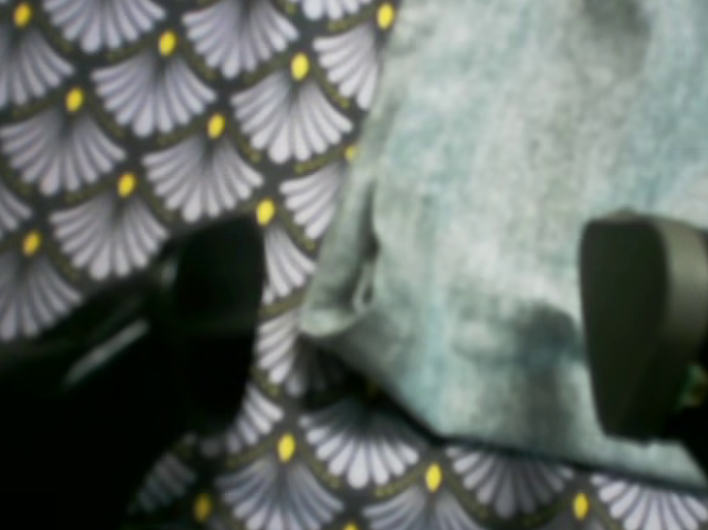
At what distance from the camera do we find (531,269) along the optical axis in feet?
0.43

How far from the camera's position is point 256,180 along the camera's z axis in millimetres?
143

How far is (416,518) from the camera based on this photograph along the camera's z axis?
132 millimetres

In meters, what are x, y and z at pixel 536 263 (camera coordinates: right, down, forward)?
(0.046, 0.000, 0.133)

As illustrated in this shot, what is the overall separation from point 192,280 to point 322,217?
60 millimetres

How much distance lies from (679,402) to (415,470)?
74 mm

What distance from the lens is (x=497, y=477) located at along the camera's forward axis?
13.1 cm

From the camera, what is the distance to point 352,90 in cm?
14.3

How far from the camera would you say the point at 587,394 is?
12.8 cm

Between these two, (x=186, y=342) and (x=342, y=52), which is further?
(x=342, y=52)

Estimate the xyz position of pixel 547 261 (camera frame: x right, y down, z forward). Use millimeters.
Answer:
(49, -1, 132)

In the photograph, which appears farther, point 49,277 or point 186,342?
point 49,277

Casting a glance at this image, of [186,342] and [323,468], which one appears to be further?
[323,468]

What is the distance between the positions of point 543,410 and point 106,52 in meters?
0.14

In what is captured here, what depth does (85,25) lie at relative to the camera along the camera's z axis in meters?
0.15

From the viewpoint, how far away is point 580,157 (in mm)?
133

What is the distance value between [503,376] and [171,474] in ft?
0.28

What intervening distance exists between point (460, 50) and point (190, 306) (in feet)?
0.32

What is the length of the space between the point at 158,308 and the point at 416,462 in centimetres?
8.2

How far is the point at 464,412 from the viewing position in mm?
132

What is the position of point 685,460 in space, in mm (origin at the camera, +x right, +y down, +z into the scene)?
(82, 49, 122)
